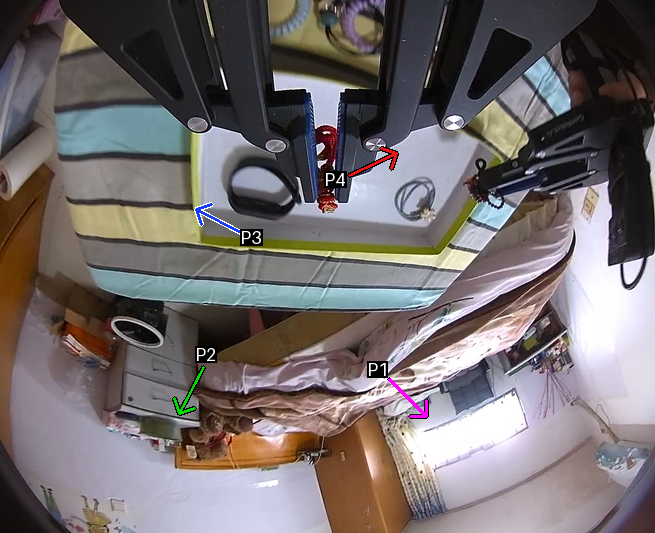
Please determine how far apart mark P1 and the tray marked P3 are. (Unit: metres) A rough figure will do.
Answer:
3.04 m
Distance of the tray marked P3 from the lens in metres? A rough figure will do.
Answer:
0.18 m
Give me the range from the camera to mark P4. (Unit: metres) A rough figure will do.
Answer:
0.22 m
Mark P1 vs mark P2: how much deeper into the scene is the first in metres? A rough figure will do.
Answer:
1.48 m
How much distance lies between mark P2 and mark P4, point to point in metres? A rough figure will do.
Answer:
1.21 m
